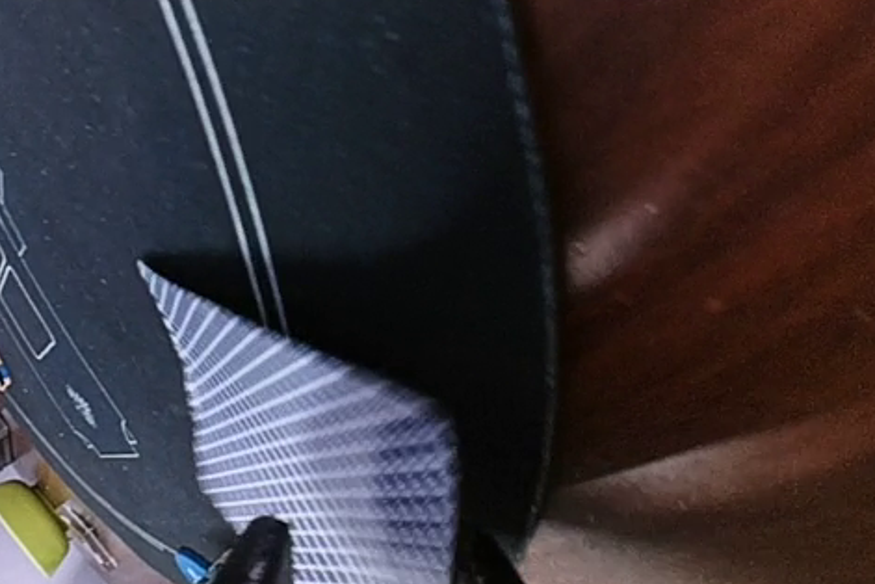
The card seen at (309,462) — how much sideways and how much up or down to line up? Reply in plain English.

In the wrist camera view, aligning the jaws with the card seen at (309,462) takes a move of 10 mm left and 3 mm up.

